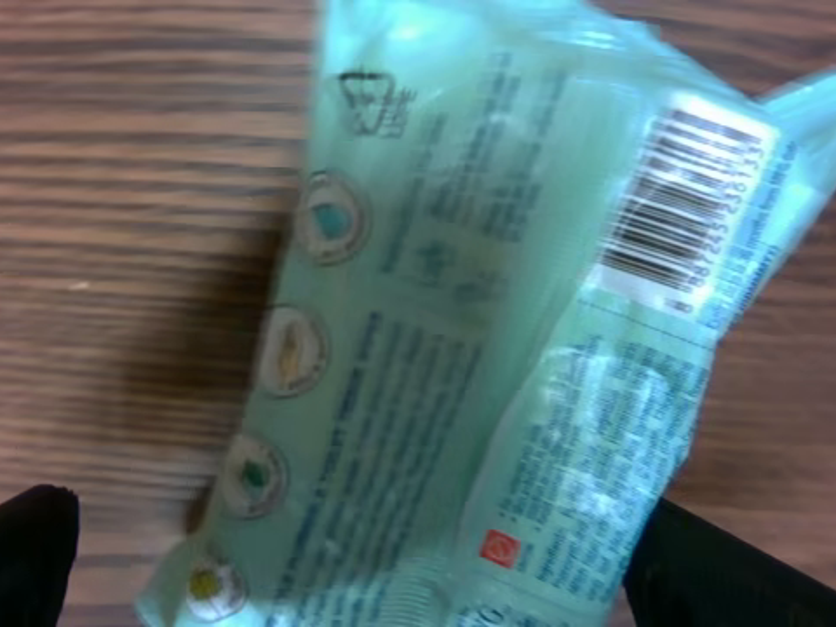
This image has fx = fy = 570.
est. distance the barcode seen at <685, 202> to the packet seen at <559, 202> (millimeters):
18
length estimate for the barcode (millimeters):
29
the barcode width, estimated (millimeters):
16
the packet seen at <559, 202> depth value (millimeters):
79
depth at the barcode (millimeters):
80
